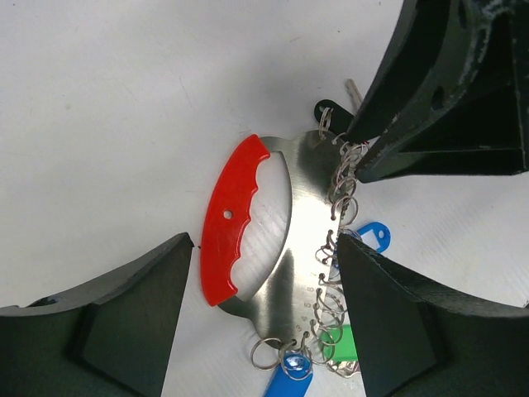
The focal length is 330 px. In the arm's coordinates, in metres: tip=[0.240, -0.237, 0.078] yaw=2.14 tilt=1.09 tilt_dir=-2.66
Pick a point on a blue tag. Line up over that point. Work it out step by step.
Blue tag: at (279, 385)
Going straight down, the gripper lands at: (248, 249)
Gap right in the image ≈ 0.019 m
Gap up in the image ≈ -0.083 m
Image right, in the arm's axes = (cos(yaw), sin(yaw)) = (cos(2.14), sin(2.14)) = (-0.539, 0.842)
Image up, in the arm's axes = (-sin(yaw), cos(yaw)) = (-0.842, -0.539)
Move = gap right × image right + gap up × image up = 0.019 × (-0.539, 0.842) + (-0.083) × (-0.842, -0.539) = (0.060, 0.061) m
New position = tip + move = (0.240, -0.237) + (0.060, 0.061) = (0.300, -0.176) m
Distance to move = √(0.060² + 0.061²) = 0.086 m
Lined up to begin with (within 0.02 m)? 0.086 ≥ 0.02, so no
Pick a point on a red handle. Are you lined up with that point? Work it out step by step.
Red handle: at (228, 218)
Going straight down, the gripper lands at: (248, 249)
Gap right in the image ≈ -0.015 m
Gap up in the image ≈ 0.020 m
Image right, in the arm's axes = (cos(yaw), sin(yaw)) = (cos(2.14), sin(2.14)) = (-0.539, 0.842)
Image up, in the arm's axes = (-sin(yaw), cos(yaw)) = (-0.842, -0.539)
Move = gap right × image right + gap up × image up = -0.015 × (-0.539, 0.842) + 0.020 × (-0.842, -0.539) = (-0.009, -0.023) m
New position = tip + move = (0.240, -0.237) + (-0.009, -0.023) = (0.231, -0.260) m
Distance to move = √((-0.009)² + (-0.023)²) = 0.025 m
Lined up (within 0.02 m)? 0.025 ≥ 0.02, so no
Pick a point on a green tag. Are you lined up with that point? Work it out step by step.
Green tag: at (345, 349)
Going straight down, the gripper lands at: (248, 249)
Gap right in the image ≈ 0.063 m
Gap up in the image ≈ -0.064 m
Image right, in the arm's axes = (cos(yaw), sin(yaw)) = (cos(2.14), sin(2.14)) = (-0.539, 0.842)
Image up, in the arm's axes = (-sin(yaw), cos(yaw)) = (-0.842, -0.539)
Move = gap right × image right + gap up × image up = 0.063 × (-0.539, 0.842) + (-0.064) × (-0.842, -0.539) = (0.020, 0.088) m
New position = tip + move = (0.240, -0.237) + (0.020, 0.088) = (0.260, -0.149) m
Distance to move = √(0.020² + 0.088²) = 0.090 m
Lined up (within 0.02 m)? 0.090 ≥ 0.02, so no
